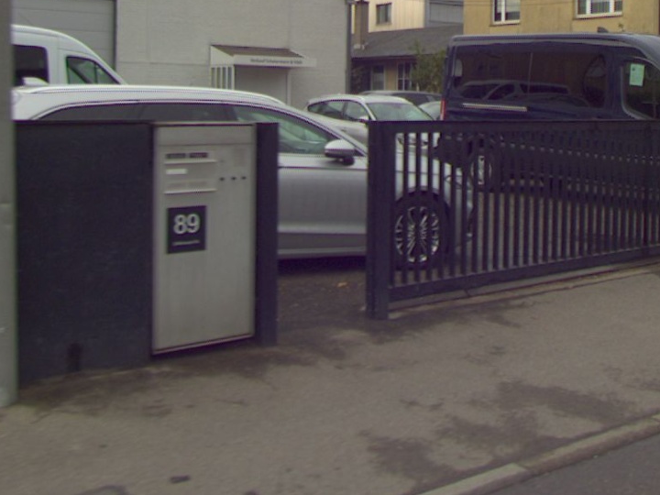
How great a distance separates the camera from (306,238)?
294 inches

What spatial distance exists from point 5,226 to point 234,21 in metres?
25.0

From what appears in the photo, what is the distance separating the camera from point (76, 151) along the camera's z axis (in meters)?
4.75

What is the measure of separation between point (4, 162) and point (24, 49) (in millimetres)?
10228

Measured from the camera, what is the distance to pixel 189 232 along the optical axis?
523 cm

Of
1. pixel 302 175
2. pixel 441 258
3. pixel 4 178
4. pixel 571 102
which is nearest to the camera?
pixel 4 178

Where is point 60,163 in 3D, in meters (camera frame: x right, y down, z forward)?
(-1.37, -0.42, 4.70)

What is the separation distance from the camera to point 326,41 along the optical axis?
100ft

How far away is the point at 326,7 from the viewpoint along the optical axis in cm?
3044

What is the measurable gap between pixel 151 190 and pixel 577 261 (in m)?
3.98

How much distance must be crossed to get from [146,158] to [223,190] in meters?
0.56

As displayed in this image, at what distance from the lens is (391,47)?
38.5 meters

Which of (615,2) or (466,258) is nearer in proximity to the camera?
(466,258)

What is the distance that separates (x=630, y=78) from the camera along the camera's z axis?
12.1 metres

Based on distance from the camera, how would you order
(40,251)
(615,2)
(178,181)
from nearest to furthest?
(40,251) → (178,181) → (615,2)

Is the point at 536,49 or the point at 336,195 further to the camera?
the point at 536,49

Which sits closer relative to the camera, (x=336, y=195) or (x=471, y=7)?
(x=336, y=195)

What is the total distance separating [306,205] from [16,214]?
10.6 feet

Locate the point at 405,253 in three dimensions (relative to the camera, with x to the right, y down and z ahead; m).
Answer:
(0.64, 0.04, 7.79)

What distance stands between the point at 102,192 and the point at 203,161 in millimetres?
635

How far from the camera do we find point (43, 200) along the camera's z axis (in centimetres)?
467

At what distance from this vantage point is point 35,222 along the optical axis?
4.70 metres

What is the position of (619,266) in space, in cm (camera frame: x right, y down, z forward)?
(259, 16, 811)
